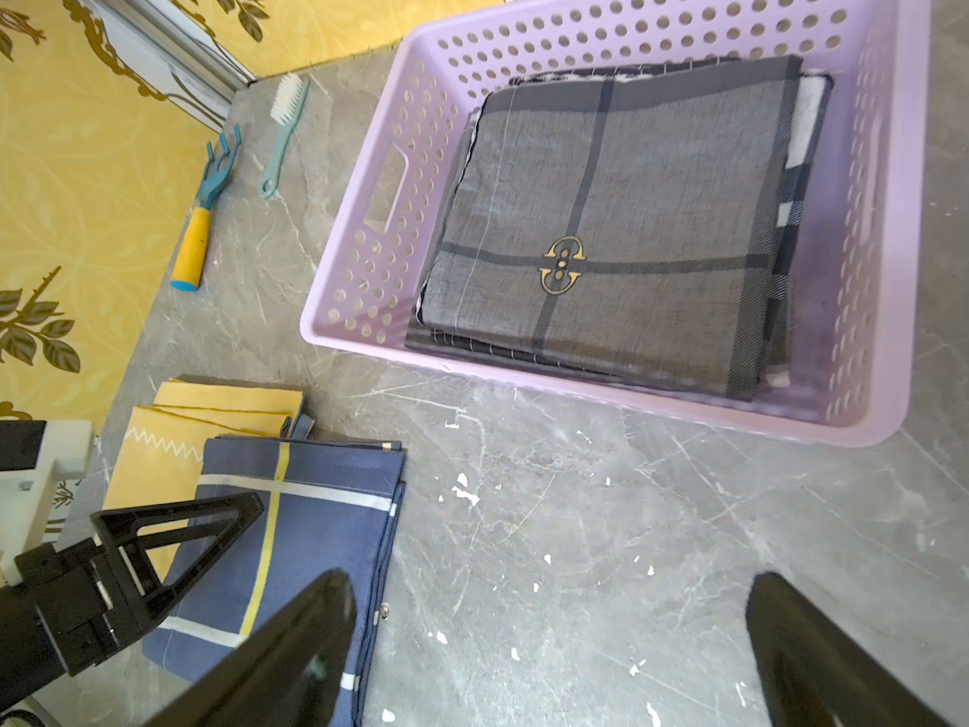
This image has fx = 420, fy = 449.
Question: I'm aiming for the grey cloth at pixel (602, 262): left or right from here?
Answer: right

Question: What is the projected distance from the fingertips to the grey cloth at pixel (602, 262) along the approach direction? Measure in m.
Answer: about 0.203 meters

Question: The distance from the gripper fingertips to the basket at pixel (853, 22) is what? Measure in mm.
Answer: about 341 millimeters

